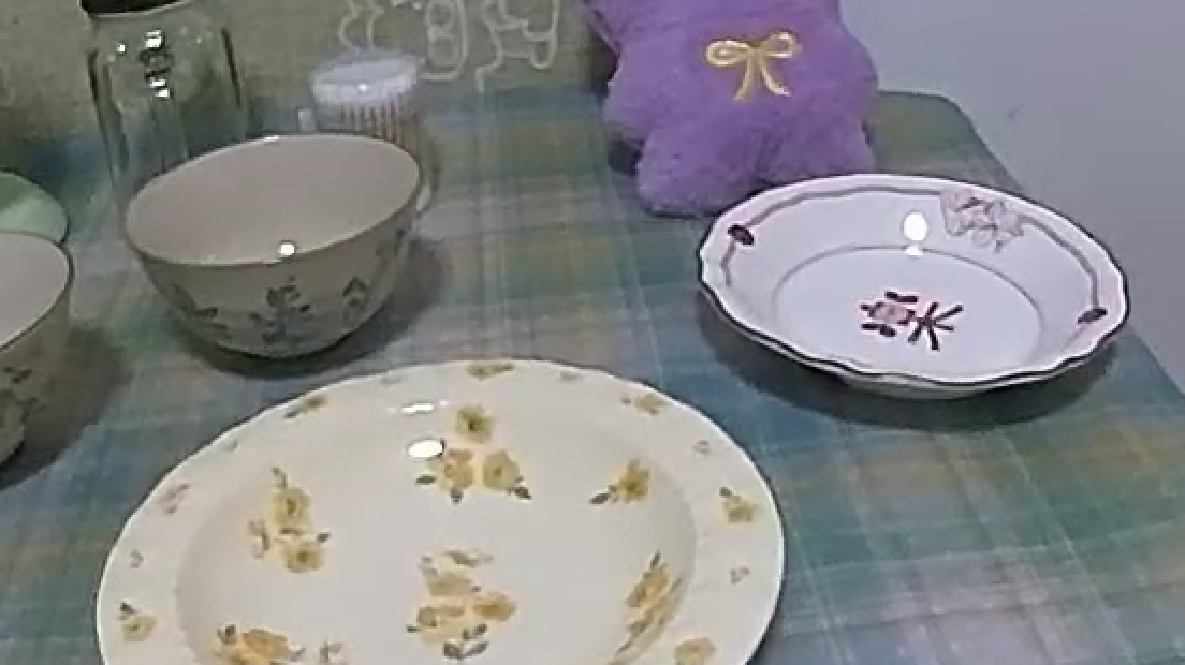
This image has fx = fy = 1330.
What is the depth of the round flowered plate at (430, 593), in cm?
39.3
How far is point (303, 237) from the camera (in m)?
0.57
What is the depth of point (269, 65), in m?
0.75
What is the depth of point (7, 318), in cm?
51.3
